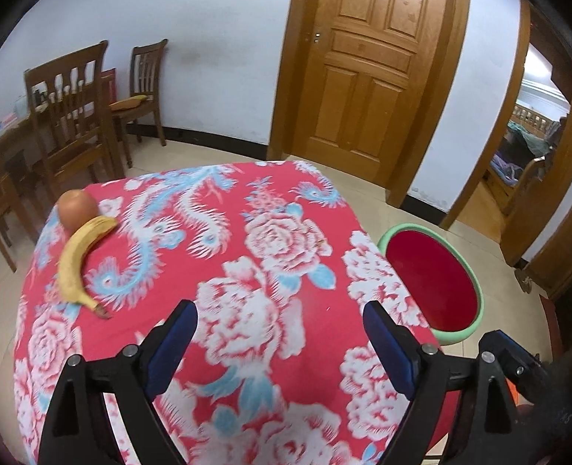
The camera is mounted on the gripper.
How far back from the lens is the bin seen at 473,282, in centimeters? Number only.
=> 33.5
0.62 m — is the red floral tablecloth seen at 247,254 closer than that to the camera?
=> yes
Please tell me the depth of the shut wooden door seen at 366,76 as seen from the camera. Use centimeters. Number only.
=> 114.5
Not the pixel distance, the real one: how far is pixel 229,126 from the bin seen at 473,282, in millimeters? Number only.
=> 1650
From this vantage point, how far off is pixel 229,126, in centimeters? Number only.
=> 149.9
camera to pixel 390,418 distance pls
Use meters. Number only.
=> 0.157
